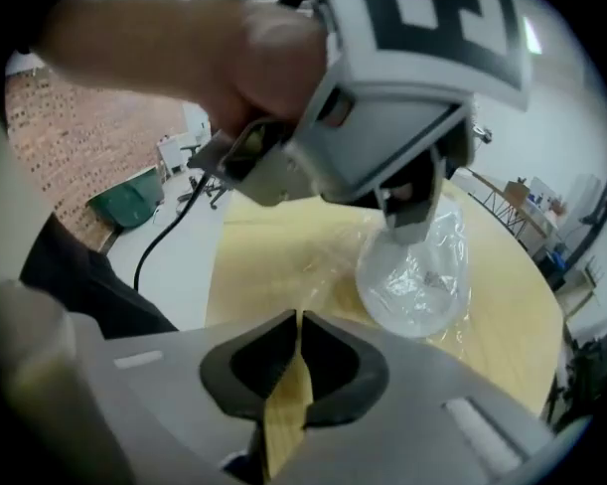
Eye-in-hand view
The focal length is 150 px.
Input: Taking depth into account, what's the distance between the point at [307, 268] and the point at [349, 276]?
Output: It comes to 4.2 cm.
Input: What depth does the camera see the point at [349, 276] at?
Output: It's roughly 14.4 cm from the lens.
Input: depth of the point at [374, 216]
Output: It's roughly 20.6 cm from the lens.
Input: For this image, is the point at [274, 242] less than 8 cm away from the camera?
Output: No.
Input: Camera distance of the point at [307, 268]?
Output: Somewhere near 15.1 cm.
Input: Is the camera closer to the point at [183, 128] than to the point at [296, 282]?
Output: No.
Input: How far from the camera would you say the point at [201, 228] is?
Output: Around 160.0 cm.
